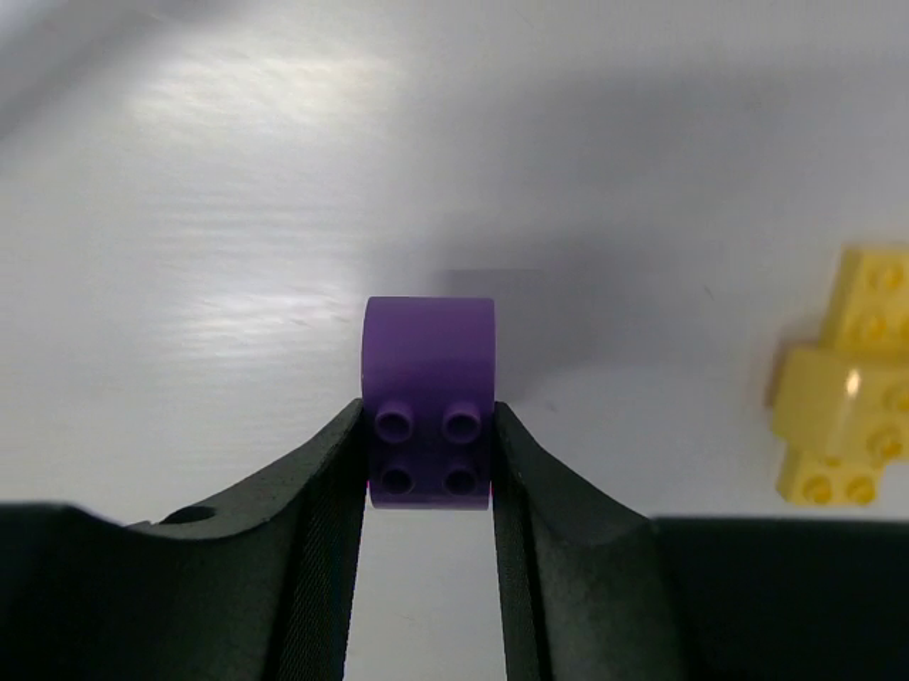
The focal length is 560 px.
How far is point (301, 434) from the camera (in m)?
0.19
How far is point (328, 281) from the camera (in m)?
0.17
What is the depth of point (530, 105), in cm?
15.5
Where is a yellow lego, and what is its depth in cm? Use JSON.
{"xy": [813, 481], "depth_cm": 19.1}
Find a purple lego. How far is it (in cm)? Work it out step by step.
Pixel: (428, 346)
Opposite edges: (428, 298), (428, 505)
Span in the image = 505 - 298 = 207 px
Physical span ~ 5.1 cm
Distance = focal length * physical span / span in the image = 560 * 5.1 / 207 = 13.8 cm
